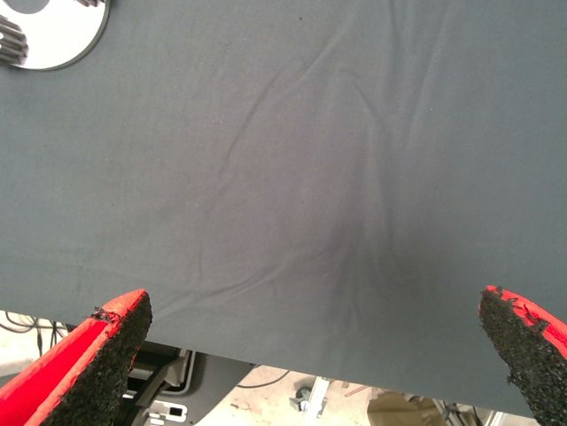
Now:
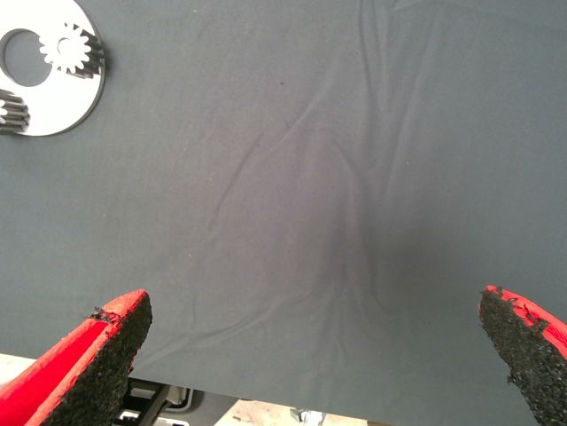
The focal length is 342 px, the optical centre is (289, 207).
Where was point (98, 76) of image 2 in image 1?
[103, 4]
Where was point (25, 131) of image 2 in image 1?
[22, 64]
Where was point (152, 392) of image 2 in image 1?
[150, 373]
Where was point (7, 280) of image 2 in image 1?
[2, 229]
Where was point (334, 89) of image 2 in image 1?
[356, 26]
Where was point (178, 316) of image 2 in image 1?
[183, 271]
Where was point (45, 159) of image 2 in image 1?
[44, 96]
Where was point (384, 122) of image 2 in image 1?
[408, 64]
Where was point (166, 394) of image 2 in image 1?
[164, 374]
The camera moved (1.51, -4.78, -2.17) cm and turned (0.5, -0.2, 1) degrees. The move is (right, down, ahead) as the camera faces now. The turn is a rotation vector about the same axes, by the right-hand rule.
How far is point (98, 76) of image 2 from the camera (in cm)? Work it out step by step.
Same point in image 1: (103, 4)
Lens distortion: small
With the camera's turn undone = (103, 4) rotated by (-0.5, 0.2, -1) degrees = (102, 12)
Shift in y = 12 - 76 = -64 px
Pixels from centre = 12 - 207 = -195 px
Depth = (focal length · move down - pixels from centre · move ahead) / shift = (342 · (-4.78) - (-195) · (-2.17)) / (-64) = (-1634.76 - 423.15) / (-64) = -2057.91 / (-64) = 32.2 cm
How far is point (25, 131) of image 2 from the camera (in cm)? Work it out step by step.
Same point in image 1: (22, 64)
Lens distortion: small
With the camera's turn undone = (22, 64) rotated by (-0.5, 0.2, -1) degrees = (22, 73)
Shift in y = 73 - 131 = -58 px
Pixels from centre = 73 - 207 = -134 px
Depth = (focal length · move down - pixels from centre · move ahead) / shift = (342 · (-4.78) - (-134) · (-2.17)) / (-58) = (-1634.76 - 290.78) / (-58) = -1925.54 / (-58) = 33.2 cm
